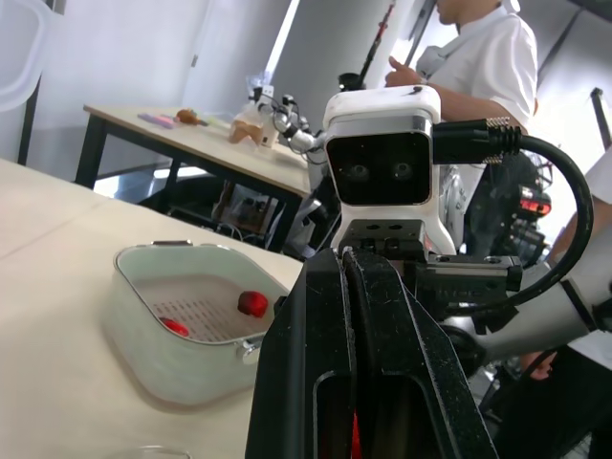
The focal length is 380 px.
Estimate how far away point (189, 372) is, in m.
0.288
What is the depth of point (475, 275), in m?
0.160
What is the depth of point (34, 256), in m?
0.412
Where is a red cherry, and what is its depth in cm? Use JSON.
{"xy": [251, 301], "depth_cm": 40.3}
